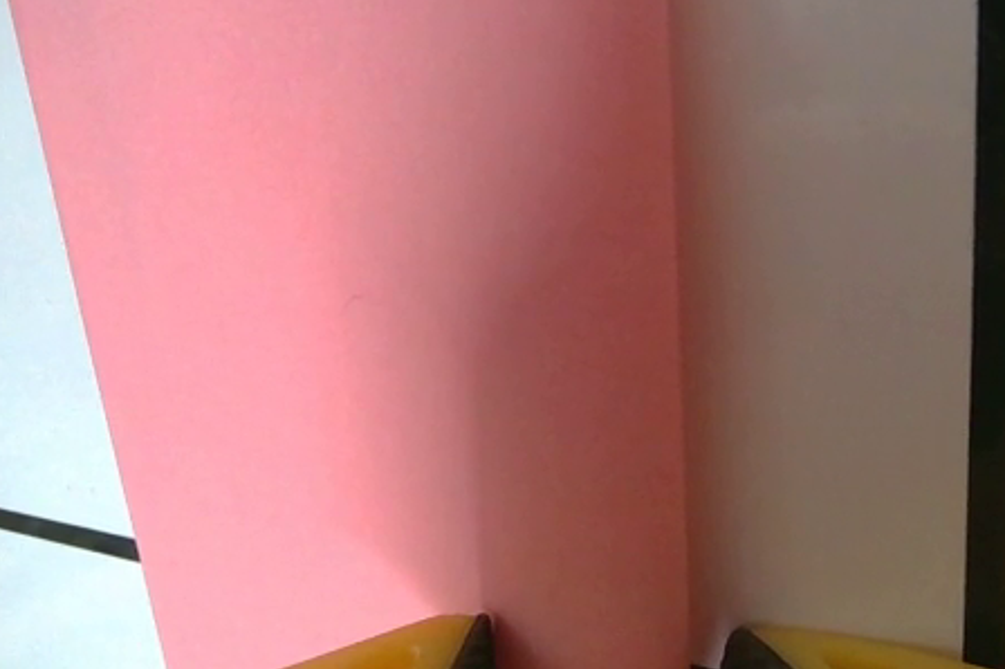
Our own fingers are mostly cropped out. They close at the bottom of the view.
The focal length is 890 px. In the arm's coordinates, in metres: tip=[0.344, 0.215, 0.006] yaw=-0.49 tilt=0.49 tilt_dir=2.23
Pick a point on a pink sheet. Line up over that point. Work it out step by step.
Pink sheet: at (342, 25)
Where the gripper would land: (626, 655)
Offset right in the image ≈ -0.025 m
Offset up in the image ≈ 0.065 m
Image right, in the arm's axes = (cos(yaw), sin(yaw)) = (cos(-0.49), sin(-0.49)) = (0.882, -0.471)
Image up, in the arm's axes = (-sin(yaw), cos(yaw)) = (0.471, 0.882)
Move = offset right * image right + offset up * image up = -0.025 * (0.882, -0.471) + 0.065 * (0.471, 0.882) = (0.009, 0.069) m
Target = tip + move = (0.344, 0.215) + (0.009, 0.069) = (0.353, 0.284) m
Length of the move = sqrt(0.009^2 + 0.069^2) = 0.070 m
Lined up already (within 0.02 m)? 0.070 >= 0.02, so no
